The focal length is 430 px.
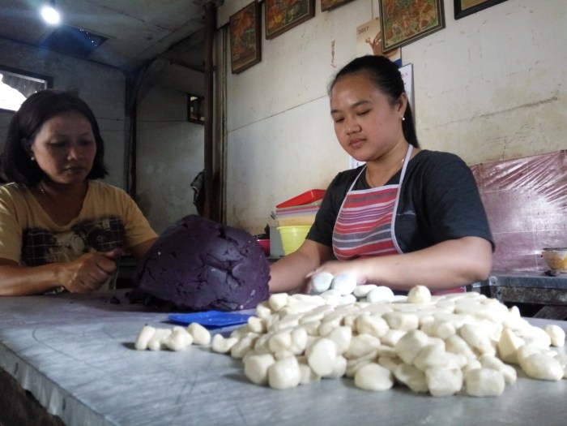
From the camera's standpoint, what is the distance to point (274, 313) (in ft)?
2.41

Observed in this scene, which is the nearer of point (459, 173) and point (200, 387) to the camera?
point (200, 387)

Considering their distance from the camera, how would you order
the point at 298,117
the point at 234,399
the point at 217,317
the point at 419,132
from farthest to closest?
the point at 298,117 > the point at 419,132 > the point at 217,317 > the point at 234,399

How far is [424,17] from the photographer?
8.48ft

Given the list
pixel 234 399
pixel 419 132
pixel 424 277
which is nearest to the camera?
pixel 234 399

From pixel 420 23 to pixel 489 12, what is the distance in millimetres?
409

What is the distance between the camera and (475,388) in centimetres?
47

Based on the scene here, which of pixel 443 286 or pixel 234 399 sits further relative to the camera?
pixel 443 286

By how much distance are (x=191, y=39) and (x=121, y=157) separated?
1814 mm

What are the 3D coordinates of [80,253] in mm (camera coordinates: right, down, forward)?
(-840, 168, 1800)

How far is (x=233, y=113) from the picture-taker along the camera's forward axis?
4215mm

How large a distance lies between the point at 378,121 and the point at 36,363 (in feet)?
3.90

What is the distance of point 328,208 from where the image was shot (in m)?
1.69

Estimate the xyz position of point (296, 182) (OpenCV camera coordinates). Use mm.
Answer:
(101, -249, 3510)

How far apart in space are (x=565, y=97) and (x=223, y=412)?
2.21 metres

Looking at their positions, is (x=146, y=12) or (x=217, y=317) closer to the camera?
(x=217, y=317)

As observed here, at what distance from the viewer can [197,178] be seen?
4336 mm

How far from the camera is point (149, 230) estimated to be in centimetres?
204

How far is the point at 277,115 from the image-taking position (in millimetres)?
3719

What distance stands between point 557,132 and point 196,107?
16.3 feet

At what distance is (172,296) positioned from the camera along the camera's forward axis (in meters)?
1.02

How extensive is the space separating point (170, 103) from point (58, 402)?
5.88 metres

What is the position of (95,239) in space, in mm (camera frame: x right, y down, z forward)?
(-806, 114, 1860)
